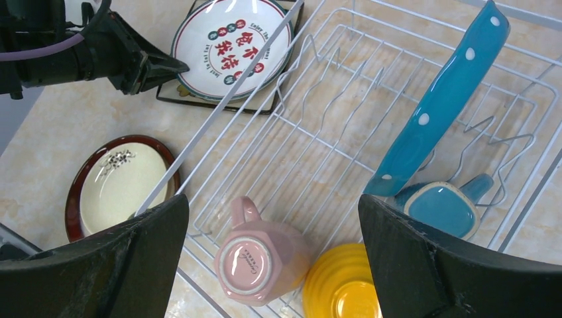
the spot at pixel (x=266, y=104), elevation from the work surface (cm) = 2.1
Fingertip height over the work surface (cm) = 23.7
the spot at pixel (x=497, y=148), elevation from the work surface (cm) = 0.0
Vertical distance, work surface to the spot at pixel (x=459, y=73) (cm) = 20.0
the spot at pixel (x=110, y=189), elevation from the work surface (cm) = 1.6
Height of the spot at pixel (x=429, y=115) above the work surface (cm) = 19.0
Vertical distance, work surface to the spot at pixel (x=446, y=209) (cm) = 12.9
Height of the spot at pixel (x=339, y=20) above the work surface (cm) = 0.0
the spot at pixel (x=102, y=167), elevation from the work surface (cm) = 2.3
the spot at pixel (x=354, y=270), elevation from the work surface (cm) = 6.4
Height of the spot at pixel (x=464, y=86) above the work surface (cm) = 19.5
